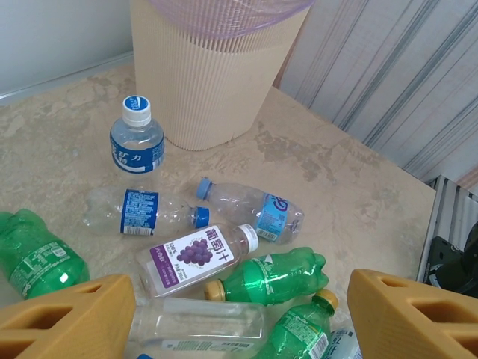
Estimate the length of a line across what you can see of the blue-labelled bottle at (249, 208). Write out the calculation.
Actual size: about 16.2 cm
Edges: (198, 185), (299, 230)
Size in pixels = sqrt((299 - 198)^2 + (230 - 185)^2) = 111 px
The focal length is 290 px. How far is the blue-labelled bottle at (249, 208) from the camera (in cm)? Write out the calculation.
Distance = focal length * actual size / size in pixels = 290 * 16.2 / 111 = 42.3 cm
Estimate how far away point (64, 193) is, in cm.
40.7
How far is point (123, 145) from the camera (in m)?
0.338
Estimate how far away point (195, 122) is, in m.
0.457
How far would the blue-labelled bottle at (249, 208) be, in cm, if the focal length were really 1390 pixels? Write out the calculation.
Distance = focal length * actual size / size in pixels = 1390 * 16.2 / 111 = 202.9 cm
